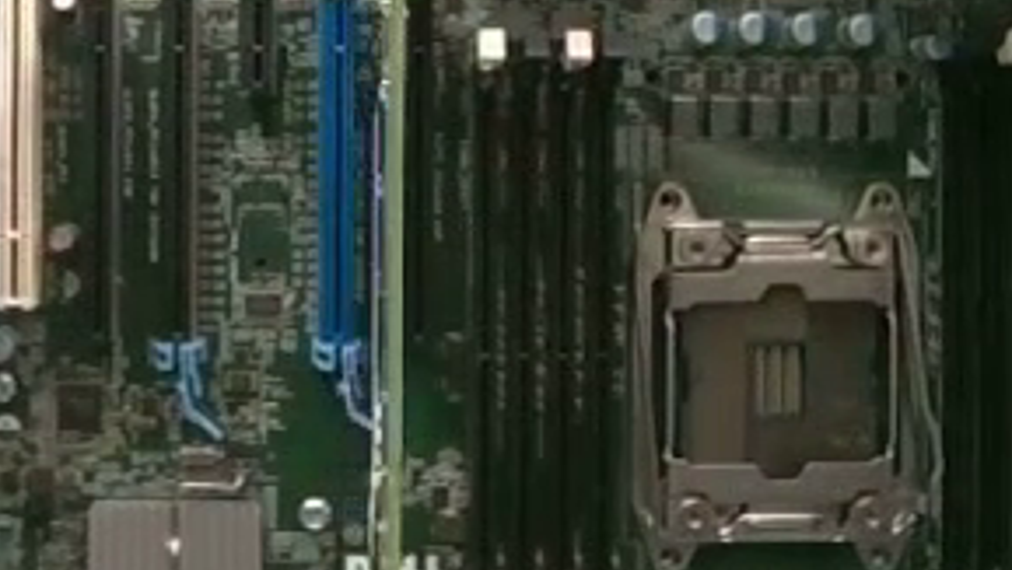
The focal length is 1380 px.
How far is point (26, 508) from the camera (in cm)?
36.0
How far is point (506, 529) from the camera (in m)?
0.358
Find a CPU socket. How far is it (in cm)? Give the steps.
Pixel: (789, 428)
Edges: (784, 225), (784, 540)
Span in pixels = 540 − 225 = 315 px
True span ≈ 8.2 cm
Distance = focal length × true span / span in pixels = 1380 × 8.2 / 315 = 35.9 cm
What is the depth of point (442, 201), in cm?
36.1
